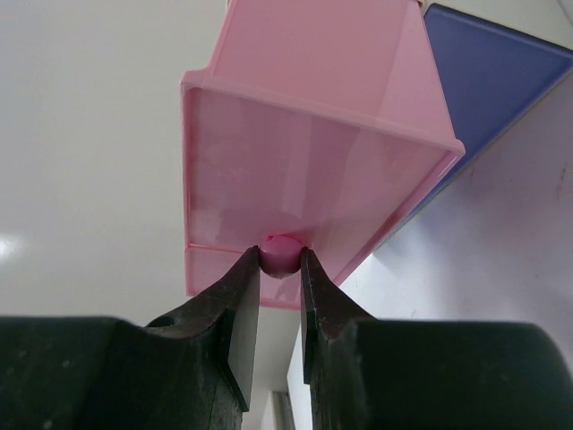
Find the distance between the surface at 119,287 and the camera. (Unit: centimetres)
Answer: roughly 58.4 centimetres
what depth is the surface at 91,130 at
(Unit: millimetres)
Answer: roughly 532 millimetres
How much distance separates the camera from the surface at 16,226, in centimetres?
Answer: roughly 53.9 centimetres
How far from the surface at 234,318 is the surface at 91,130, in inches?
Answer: roughly 22.1 inches
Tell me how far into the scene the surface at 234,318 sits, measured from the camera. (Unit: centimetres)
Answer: roughly 7.9 centimetres
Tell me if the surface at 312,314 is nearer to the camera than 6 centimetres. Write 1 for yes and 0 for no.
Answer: 0
